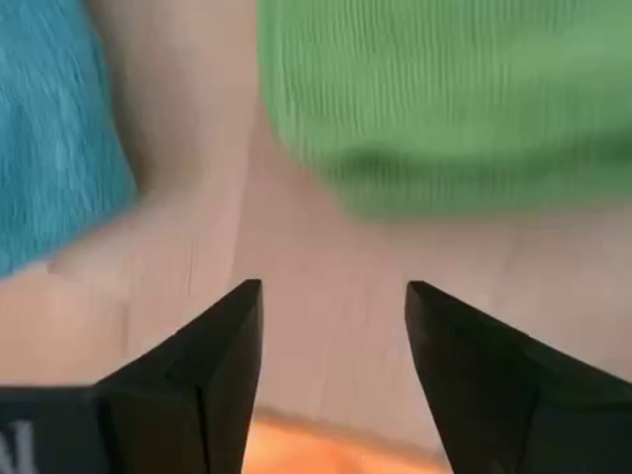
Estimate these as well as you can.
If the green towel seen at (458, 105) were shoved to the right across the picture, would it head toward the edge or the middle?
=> the edge
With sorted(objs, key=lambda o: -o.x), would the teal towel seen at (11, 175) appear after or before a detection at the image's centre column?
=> after
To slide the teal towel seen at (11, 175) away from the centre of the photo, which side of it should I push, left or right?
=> right
